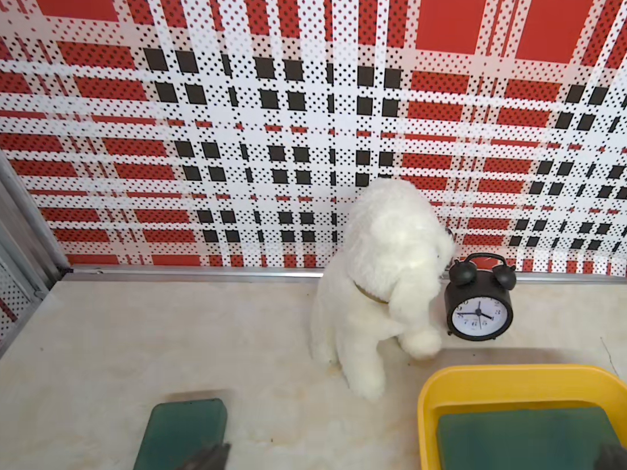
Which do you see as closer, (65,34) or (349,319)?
(349,319)

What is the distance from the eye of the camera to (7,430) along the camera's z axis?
1.519 feet

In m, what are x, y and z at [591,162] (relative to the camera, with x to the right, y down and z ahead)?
(0.390, -0.097, 0.468)

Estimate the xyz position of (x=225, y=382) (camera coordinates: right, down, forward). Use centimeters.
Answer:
(-9.5, 16.0, 47.6)

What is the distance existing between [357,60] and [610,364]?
48.8 centimetres

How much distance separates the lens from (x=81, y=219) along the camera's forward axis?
2.027ft

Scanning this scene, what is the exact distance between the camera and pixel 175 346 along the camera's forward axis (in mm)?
518

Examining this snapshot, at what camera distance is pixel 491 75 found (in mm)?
417

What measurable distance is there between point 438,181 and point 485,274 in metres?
0.143

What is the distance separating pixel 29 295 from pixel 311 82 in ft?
1.591

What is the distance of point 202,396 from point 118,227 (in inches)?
10.90

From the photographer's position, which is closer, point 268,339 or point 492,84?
point 492,84

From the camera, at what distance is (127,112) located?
1.662 feet

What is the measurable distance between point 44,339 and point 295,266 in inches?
12.23

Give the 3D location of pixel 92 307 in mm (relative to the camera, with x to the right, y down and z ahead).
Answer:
(-270, 89, 572)

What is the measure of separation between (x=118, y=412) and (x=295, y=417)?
7.27 inches

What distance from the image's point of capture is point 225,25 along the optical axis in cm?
42.9

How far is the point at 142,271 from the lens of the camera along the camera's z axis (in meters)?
0.639

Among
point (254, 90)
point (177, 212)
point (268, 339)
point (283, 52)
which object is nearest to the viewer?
point (283, 52)

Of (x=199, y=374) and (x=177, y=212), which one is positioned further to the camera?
(x=177, y=212)

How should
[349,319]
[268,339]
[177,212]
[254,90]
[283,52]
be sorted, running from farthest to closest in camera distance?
[177,212]
[268,339]
[254,90]
[283,52]
[349,319]

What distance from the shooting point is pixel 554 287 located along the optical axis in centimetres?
53.5

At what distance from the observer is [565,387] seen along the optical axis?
37.5 centimetres
